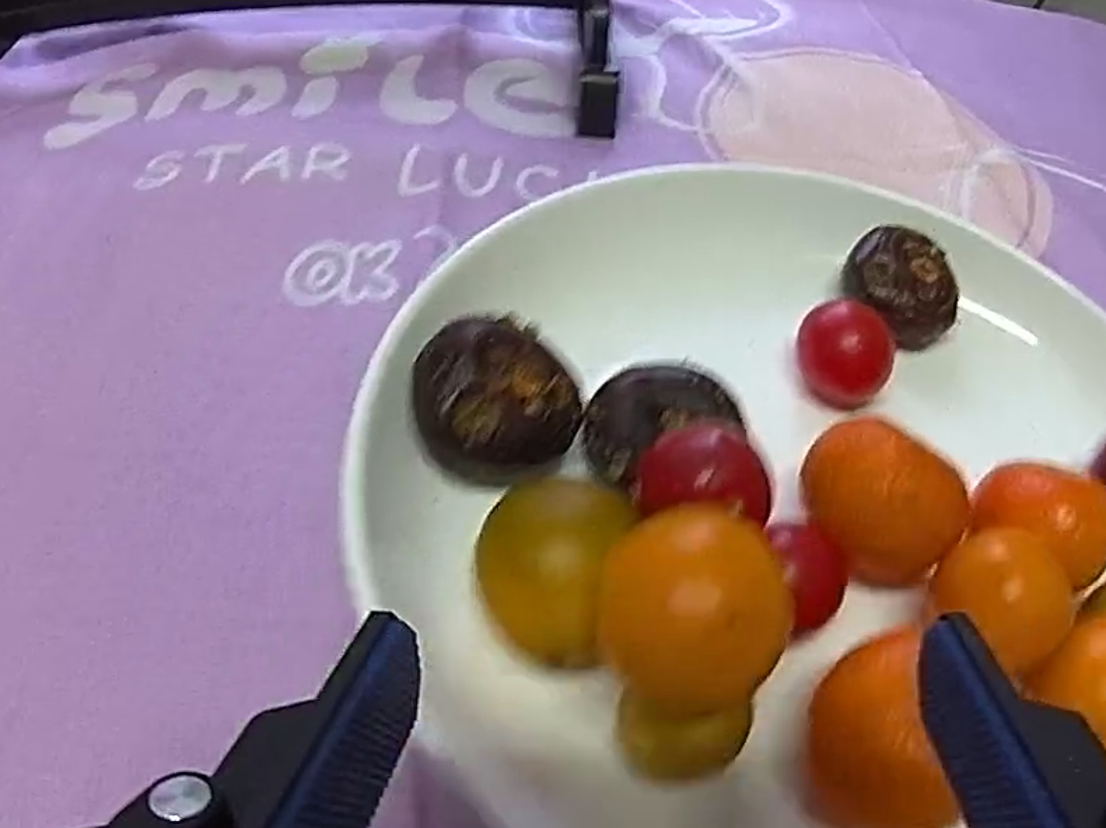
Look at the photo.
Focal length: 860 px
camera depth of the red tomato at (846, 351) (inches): 9.7
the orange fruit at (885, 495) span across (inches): 1.6
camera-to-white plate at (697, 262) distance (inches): 10.9
